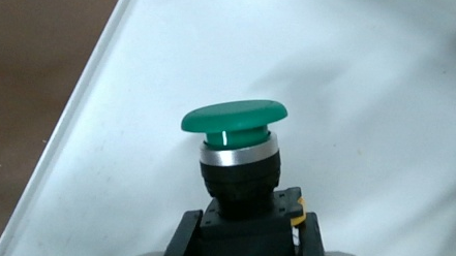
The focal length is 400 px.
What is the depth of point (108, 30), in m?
0.205
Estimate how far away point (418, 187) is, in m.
0.252
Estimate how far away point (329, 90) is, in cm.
24.1
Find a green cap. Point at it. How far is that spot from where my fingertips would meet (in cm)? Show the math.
Where the fingertips would meet: pixel (250, 231), depth ≈ 16.4 cm
Green cap: pixel (235, 118), depth ≈ 14.4 cm
Forward = object depth - fingertip depth = 14.4 - 16.4 = -2.0 cm
Right of the fingertips ≈ -0.4 cm
Down from the fingertips ≈ -4.8 cm
Distance = √(forward² + right² + down²) = √((-2.0)² + (-0.4)² + (-4.8)²) = 5.2 cm
